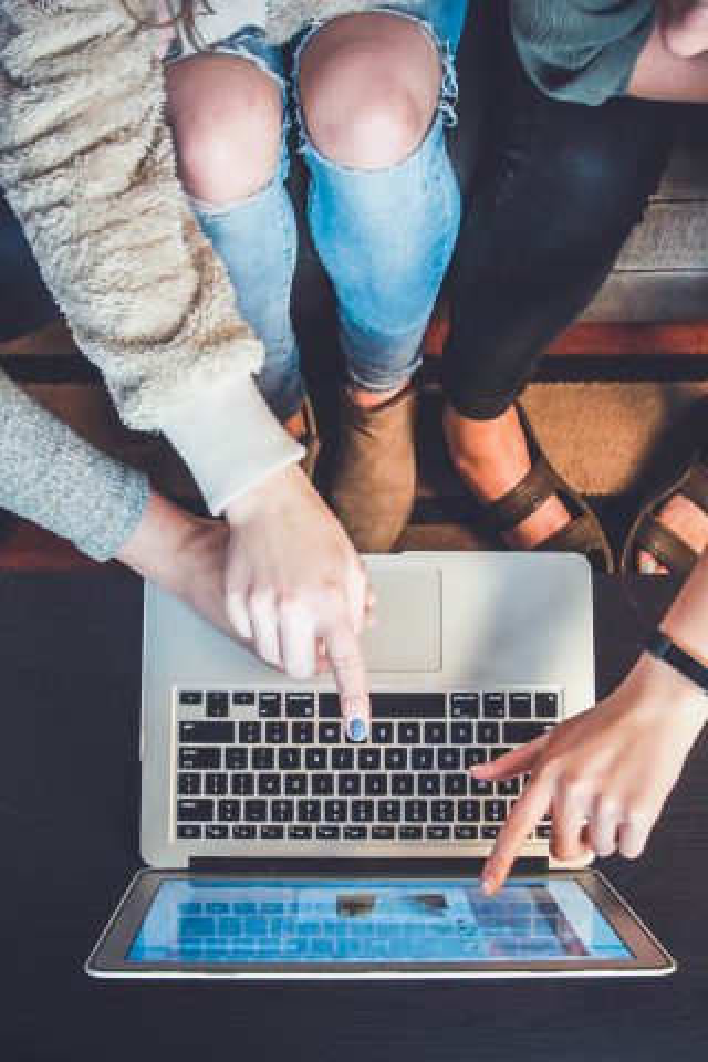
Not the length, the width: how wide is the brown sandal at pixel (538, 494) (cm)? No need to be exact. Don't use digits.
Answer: eight centimetres
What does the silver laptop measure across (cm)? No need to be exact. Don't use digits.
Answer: thirty-six centimetres
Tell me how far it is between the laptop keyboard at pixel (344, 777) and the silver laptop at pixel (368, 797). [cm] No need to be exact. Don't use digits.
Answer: two centimetres
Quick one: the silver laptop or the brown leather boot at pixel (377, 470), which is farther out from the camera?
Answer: the brown leather boot
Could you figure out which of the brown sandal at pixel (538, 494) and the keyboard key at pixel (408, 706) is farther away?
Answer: the brown sandal
